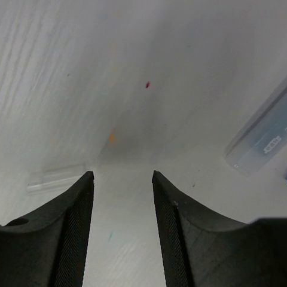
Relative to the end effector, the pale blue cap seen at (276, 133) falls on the right.
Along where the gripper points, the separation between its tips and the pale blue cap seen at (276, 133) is 0.018 metres.
